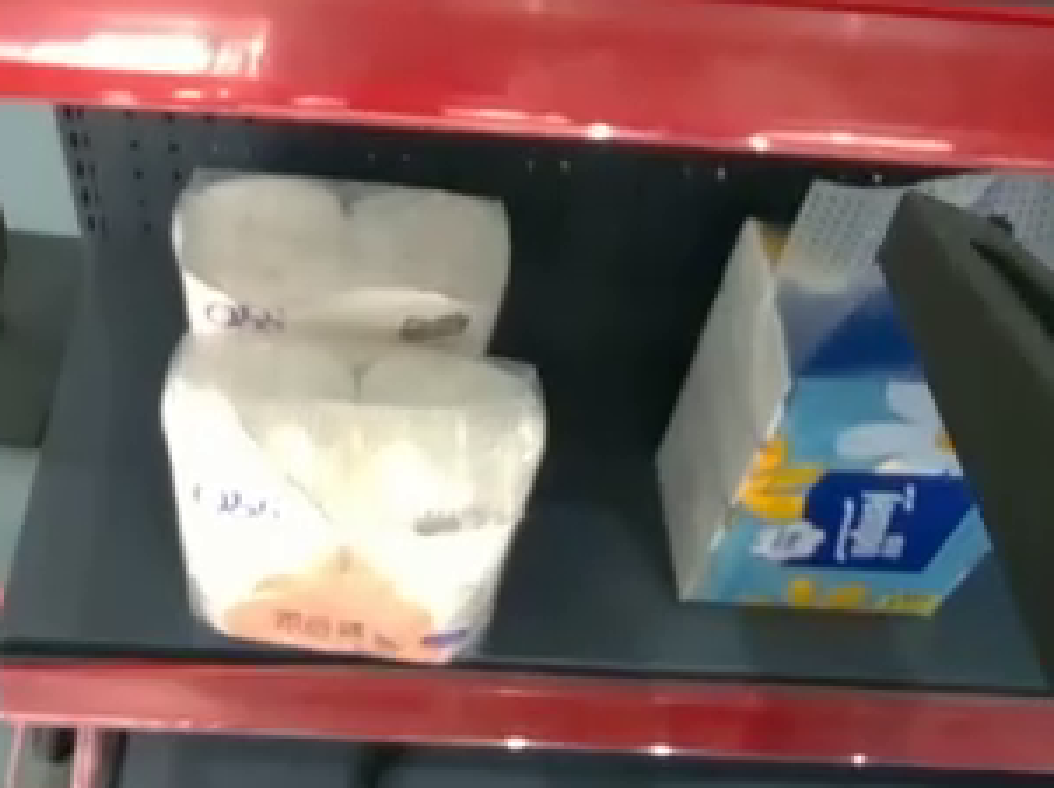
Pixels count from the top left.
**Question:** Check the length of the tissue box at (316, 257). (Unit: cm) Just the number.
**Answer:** 16.8

